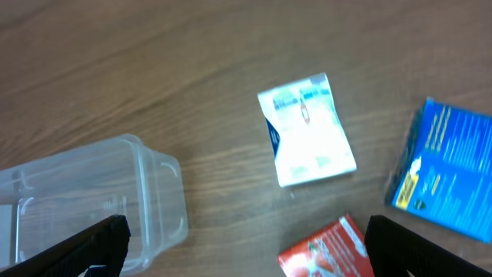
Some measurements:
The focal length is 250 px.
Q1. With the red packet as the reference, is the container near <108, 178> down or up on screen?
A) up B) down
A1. A

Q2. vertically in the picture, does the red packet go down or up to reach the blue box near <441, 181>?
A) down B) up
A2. B

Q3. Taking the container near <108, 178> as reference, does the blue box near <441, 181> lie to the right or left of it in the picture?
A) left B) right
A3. B

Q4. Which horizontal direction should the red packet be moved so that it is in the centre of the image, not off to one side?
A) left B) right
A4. A

